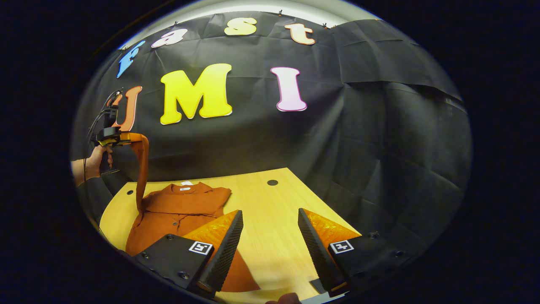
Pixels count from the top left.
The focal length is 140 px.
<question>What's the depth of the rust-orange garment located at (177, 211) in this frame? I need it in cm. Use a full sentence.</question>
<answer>The camera sees the rust-orange garment located at (177, 211) at a depth of 39.3 cm.</answer>
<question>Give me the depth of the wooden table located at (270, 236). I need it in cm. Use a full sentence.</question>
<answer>The wooden table located at (270, 236) sits 33.7 cm from the camera.</answer>
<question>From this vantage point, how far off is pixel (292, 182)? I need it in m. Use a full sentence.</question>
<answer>From the lens, pixel (292, 182) is about 0.662 m away.</answer>
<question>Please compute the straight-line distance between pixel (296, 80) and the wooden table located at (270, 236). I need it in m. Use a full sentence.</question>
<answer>Pixel (296, 80) and the wooden table located at (270, 236) sit about 0.806 m from each other.</answer>
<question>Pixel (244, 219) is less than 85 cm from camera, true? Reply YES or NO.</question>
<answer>YES</answer>
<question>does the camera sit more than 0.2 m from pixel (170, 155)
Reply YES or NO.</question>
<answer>YES</answer>
